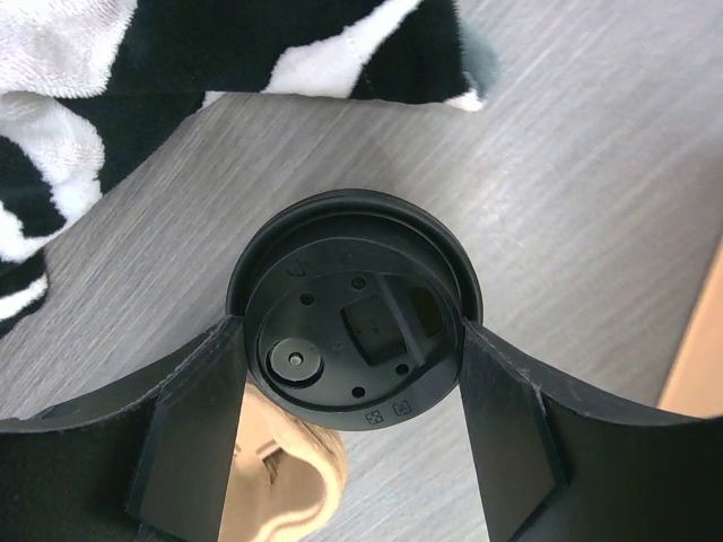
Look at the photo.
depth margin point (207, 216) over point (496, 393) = 13.8 cm.
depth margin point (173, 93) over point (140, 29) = 2.9 cm.
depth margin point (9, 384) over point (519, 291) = 4.1 cm.
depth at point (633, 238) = 23.6 cm.
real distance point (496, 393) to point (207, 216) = 19.1 cm.
